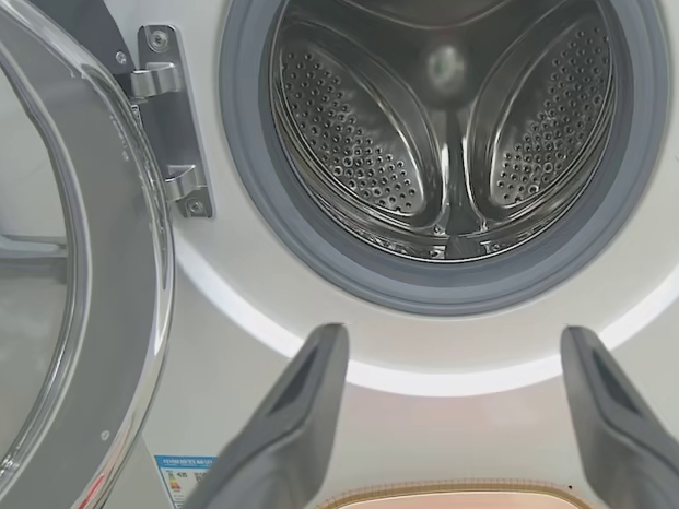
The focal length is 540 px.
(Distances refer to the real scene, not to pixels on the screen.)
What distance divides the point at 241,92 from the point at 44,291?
191 mm

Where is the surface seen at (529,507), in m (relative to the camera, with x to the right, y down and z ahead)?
(0.178, 0.244, 0.473)

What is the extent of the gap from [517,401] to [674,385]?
0.494 feet

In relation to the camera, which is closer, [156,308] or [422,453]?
[156,308]

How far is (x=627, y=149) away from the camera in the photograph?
14.75 inches

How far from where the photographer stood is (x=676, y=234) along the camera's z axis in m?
0.388

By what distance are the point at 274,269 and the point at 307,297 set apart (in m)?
0.037

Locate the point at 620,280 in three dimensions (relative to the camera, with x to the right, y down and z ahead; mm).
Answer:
(235, 21, 416)

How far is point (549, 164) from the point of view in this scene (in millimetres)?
447

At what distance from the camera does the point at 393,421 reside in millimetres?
500

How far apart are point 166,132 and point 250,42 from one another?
0.093 m

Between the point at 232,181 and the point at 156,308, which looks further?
the point at 232,181

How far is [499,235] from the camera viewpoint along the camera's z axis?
434 millimetres

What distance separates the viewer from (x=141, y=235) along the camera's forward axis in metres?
0.313

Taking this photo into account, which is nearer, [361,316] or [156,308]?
[156,308]

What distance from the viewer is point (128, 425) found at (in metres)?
0.306

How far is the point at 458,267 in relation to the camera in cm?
45.6

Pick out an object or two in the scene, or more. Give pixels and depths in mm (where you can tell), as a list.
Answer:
- dimpled steel drum (441, 89)
- hinge (171, 122): 441 mm
- grey rubber ring (280, 205)
